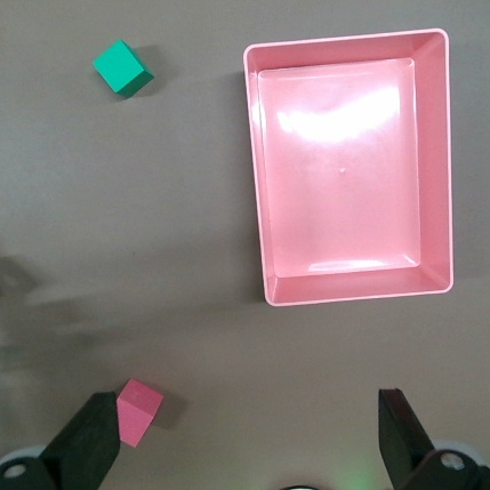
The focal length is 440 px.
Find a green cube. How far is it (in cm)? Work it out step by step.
Pixel: (119, 65)
Edge pixels: (106, 82), (137, 57)
Apparent span = sqrt((137 - 106)**2 + (82 - 57)**2) = 40 px
Actual span ~ 5.2 cm
Depth = focal length * actual span / apparent span = 440 * 5.2 / 40 = 57.2 cm
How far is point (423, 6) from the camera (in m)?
0.594
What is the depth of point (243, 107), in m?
0.621
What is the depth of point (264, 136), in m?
0.628
